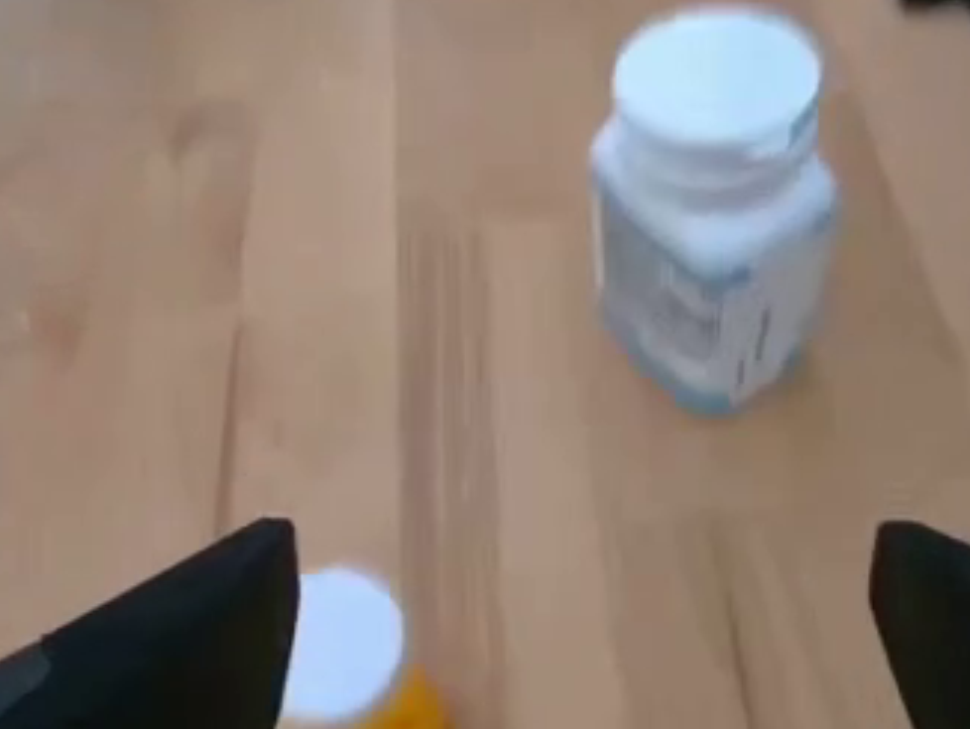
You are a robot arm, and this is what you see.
For the orange bottle at (361, 694) to end up at the white blue-labelled bottle at (712, 185), does it shift right or left? Answer: right
If the white blue-labelled bottle at (712, 185) stays put, which way does the white cap at (349, 638) go to reach it, right or left? Answer: right
Does the white blue-labelled bottle at (712, 185) have a width below 40 mm? Answer: no
Tell me whether the white cap at (349, 638) needs to go down or up in the image to reach the white blue-labelled bottle at (712, 185). Answer: up
